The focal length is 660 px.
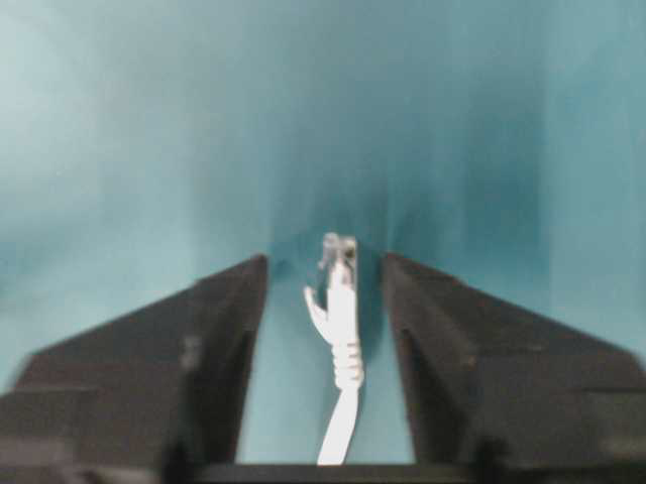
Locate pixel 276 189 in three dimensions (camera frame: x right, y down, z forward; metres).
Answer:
(-0.012, -0.017, 0.177)

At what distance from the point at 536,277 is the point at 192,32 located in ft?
0.364

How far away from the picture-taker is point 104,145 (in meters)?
0.182

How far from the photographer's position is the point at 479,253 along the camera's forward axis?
171mm

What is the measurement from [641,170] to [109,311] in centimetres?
14.7

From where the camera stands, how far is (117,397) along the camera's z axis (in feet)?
0.251

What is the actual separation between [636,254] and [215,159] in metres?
0.112

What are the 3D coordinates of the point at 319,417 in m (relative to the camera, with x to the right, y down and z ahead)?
(0.000, 0.047, 0.183)

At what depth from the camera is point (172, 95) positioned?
6.99 inches

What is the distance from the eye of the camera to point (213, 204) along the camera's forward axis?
0.180 m

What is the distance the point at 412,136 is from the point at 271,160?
0.124 ft

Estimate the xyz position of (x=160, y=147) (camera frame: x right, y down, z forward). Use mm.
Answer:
(-43, -28, 180)

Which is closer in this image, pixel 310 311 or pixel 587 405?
pixel 587 405

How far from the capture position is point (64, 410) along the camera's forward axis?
0.074 m

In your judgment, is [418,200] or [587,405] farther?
[418,200]

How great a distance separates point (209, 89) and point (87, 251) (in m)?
0.058

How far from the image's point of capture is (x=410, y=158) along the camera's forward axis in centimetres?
17.0

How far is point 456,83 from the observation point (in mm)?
166

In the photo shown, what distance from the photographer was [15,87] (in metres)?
0.184

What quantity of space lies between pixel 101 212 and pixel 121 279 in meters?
0.020

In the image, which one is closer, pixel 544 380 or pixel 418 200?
pixel 544 380
